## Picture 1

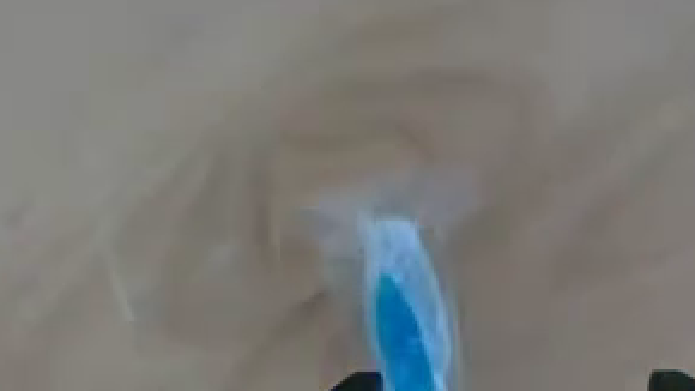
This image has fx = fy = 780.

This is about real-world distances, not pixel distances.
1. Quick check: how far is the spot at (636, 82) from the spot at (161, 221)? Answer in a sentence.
They're about 8.8 cm apart.
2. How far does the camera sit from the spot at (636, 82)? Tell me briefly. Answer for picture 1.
Looks like 13.4 cm.
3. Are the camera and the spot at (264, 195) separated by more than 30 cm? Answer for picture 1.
No
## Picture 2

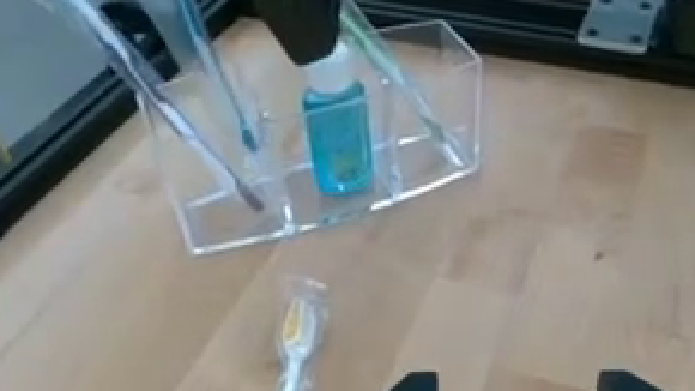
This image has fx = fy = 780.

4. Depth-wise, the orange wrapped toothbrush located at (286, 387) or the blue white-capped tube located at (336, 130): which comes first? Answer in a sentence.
The orange wrapped toothbrush is closer to the camera.
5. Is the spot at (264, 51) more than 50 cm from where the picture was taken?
Yes
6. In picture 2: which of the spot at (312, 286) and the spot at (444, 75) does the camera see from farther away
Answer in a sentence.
The spot at (444, 75) is the farther one.
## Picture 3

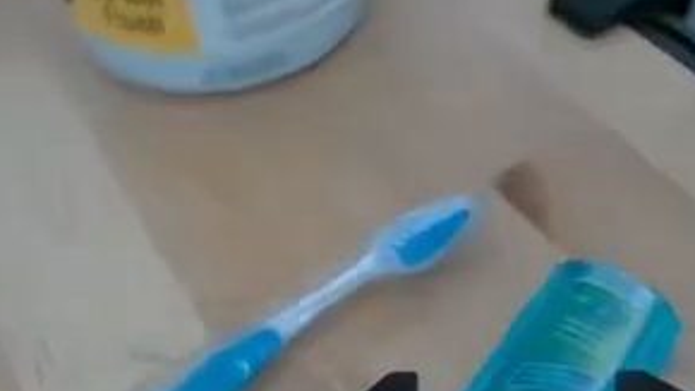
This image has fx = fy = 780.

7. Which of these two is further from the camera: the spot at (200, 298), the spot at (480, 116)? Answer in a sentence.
The spot at (480, 116) is further.
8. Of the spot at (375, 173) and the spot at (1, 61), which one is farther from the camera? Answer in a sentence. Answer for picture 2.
My answer is the spot at (1, 61).
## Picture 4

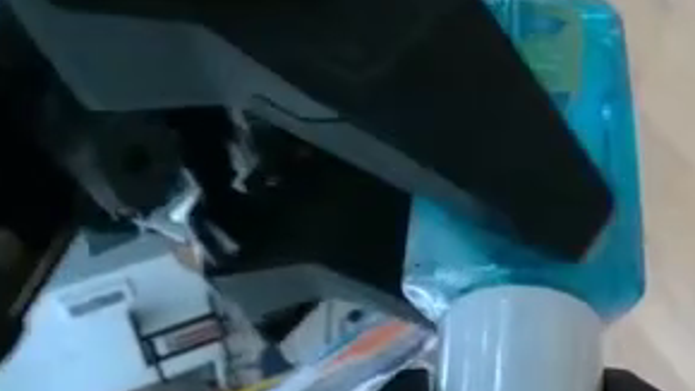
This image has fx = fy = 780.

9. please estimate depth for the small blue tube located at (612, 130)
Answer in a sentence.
The camera is 11.1 cm from the small blue tube located at (612, 130).
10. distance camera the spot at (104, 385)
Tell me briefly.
Somewhere near 378.7 cm.
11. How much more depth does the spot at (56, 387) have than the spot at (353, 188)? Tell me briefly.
358.5 cm farther.
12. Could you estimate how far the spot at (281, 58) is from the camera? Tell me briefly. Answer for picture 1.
Around 13.7 cm.
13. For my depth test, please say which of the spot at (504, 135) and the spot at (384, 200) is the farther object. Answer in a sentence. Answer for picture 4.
That would be the spot at (384, 200).
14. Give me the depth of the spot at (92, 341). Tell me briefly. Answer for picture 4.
Close to 376.3 cm.
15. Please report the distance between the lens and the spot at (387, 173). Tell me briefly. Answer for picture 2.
Somewhere near 47.1 cm.
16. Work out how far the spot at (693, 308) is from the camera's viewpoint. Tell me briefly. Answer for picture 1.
Around 14.2 cm.
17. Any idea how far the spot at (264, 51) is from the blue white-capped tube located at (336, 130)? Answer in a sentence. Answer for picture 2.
The distance is about 20.9 cm.
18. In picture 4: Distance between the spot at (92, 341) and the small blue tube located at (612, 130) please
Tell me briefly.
Approximately 391.6 cm.
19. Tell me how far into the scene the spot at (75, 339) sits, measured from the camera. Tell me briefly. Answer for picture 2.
41.1 cm, roughly.
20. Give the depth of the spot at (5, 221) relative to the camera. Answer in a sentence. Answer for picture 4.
It's about 15.8 cm away.
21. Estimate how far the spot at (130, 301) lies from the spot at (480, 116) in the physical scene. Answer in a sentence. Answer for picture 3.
It comes to 12.5 cm.
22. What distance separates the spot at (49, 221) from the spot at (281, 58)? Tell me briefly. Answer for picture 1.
roughly 5.1 cm
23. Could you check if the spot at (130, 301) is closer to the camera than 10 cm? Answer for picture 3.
No
